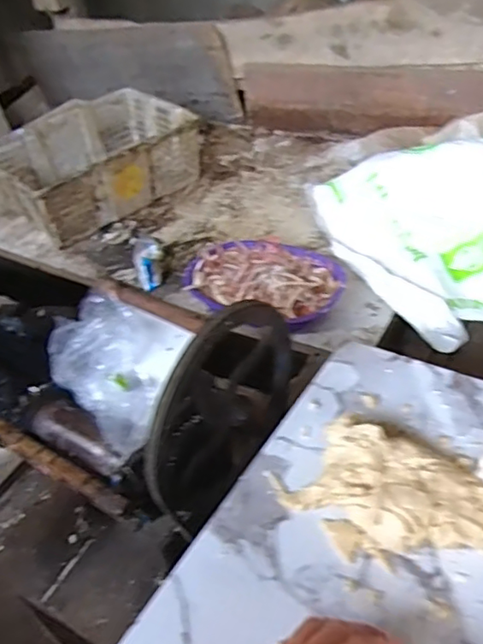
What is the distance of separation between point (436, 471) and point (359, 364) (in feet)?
0.629

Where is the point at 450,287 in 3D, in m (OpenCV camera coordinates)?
(0.364, -0.059, 1.016)

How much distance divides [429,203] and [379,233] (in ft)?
0.353

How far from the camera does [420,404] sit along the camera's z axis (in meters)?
0.645

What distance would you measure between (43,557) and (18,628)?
1.835 feet

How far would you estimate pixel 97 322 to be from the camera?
0.701 metres

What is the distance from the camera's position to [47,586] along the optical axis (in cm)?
79.2

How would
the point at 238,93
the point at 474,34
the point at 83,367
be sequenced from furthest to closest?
the point at 238,93 > the point at 474,34 > the point at 83,367

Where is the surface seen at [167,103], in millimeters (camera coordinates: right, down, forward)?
(-189, -562, 1528)

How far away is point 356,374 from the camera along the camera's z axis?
27.29 inches

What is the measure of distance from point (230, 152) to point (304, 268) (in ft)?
2.254

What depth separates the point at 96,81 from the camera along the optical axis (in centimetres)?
193.9

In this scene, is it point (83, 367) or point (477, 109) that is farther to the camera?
point (477, 109)

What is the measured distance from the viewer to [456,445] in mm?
601

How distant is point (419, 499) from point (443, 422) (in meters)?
0.135

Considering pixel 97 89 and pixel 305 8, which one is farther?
pixel 97 89

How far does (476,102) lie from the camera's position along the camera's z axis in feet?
4.740

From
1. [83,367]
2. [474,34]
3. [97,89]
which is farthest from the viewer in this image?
[97,89]

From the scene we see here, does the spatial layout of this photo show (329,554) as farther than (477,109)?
No

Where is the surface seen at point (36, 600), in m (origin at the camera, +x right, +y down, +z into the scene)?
(-0.277, 0.376, 0.784)

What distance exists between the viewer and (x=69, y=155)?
61.98 inches

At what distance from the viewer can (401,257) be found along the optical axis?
3.475 feet

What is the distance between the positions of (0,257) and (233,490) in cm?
100.6
